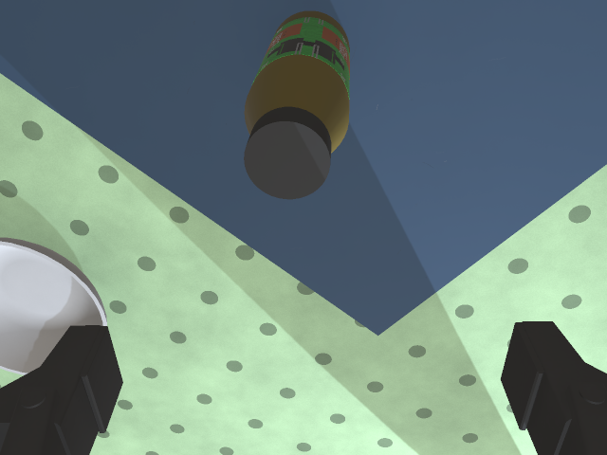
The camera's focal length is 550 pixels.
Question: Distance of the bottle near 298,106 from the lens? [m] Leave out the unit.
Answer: 0.198

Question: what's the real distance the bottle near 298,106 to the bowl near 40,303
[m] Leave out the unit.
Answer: 0.313

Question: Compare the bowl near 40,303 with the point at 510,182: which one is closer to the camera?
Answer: point at 510,182

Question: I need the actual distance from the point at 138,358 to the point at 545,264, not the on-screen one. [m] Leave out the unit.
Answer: 0.317

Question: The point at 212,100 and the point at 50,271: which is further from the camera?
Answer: point at 50,271

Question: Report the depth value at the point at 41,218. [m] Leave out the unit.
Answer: 0.380

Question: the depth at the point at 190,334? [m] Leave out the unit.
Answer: 0.431

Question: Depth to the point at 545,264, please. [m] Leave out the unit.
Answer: 0.372

